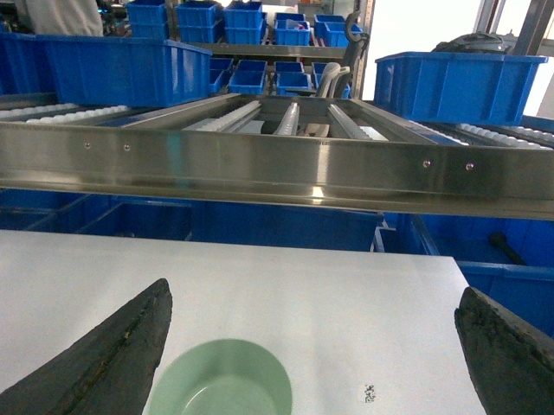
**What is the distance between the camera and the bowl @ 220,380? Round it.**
34 centimetres

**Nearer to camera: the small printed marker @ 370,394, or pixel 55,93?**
The small printed marker @ 370,394

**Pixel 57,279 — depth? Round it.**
47 centimetres

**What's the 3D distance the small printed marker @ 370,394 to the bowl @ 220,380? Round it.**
15 centimetres

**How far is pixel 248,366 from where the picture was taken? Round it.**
34 centimetres

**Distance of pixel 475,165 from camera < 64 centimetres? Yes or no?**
Yes

